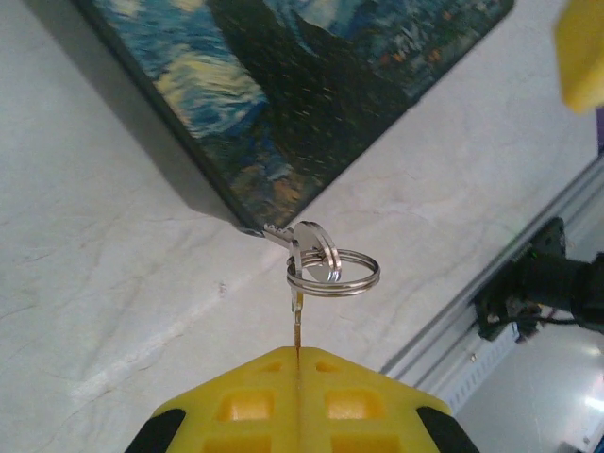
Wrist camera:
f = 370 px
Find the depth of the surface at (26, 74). approximately 17.7 cm
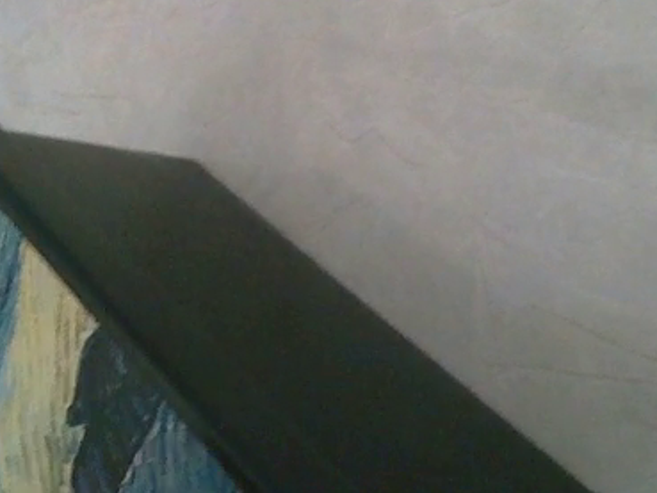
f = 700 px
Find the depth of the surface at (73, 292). approximately 12.4 cm
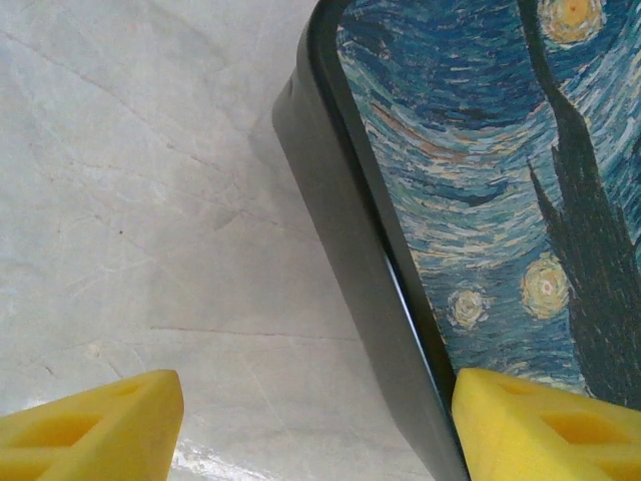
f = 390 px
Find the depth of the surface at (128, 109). approximately 14.5 cm
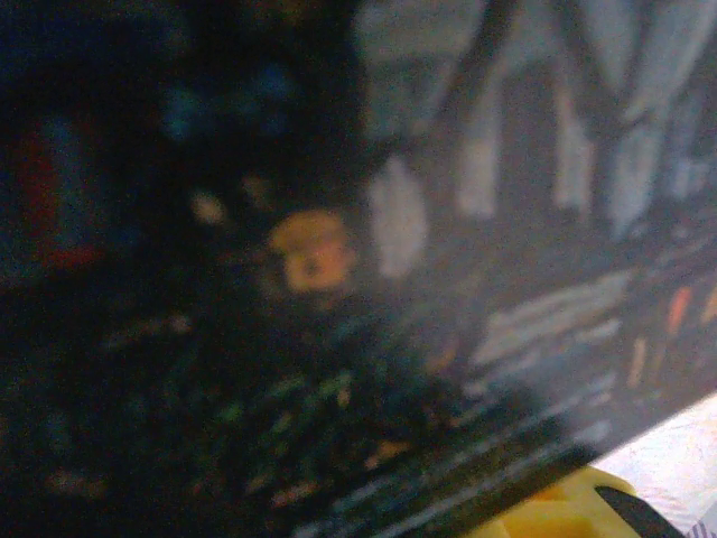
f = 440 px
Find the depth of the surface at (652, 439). approximately 28.5 cm
